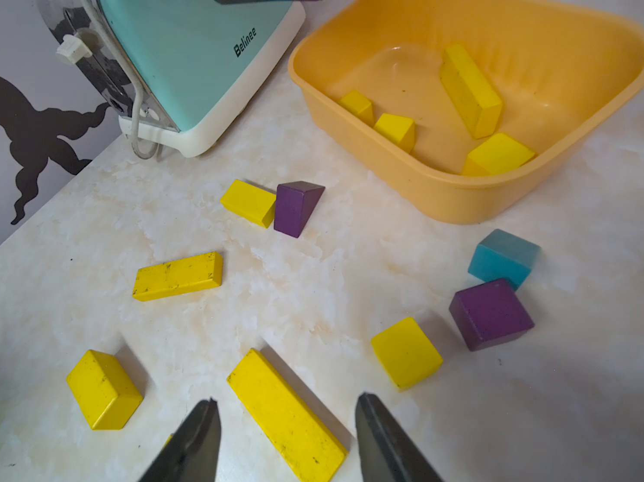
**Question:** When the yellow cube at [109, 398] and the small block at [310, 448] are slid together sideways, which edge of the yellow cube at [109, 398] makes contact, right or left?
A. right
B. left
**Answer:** A

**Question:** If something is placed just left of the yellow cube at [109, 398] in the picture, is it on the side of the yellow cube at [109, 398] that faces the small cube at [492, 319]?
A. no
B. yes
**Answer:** A

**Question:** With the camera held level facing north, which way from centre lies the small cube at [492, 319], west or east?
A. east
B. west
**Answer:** A

